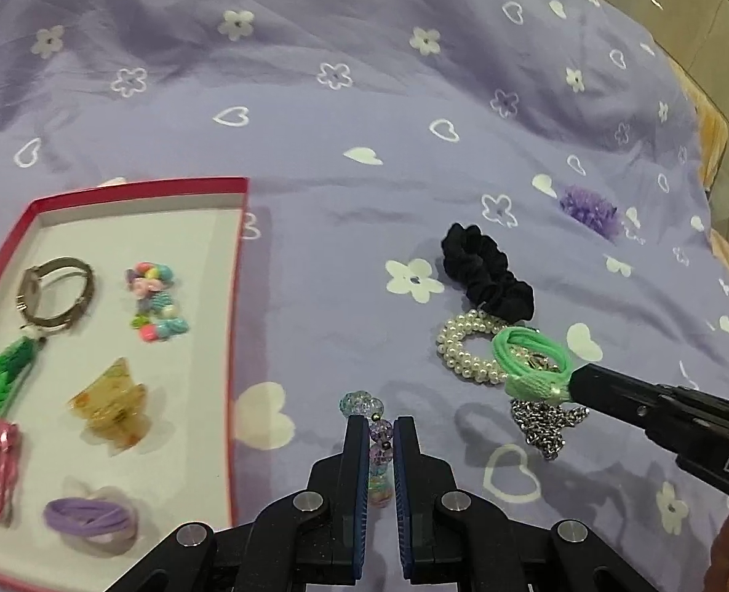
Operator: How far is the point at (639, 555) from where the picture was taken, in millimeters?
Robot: Its depth is about 141 mm.
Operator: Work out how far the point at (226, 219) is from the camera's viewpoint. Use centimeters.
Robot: I'd estimate 28.4 cm.
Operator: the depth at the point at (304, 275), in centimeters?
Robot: Somewhere near 25.8 cm.
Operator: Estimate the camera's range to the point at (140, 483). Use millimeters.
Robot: About 149 mm from the camera.
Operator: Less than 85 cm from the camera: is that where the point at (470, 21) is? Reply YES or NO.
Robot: YES
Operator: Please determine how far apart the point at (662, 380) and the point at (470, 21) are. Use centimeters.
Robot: 49.6 cm or so.
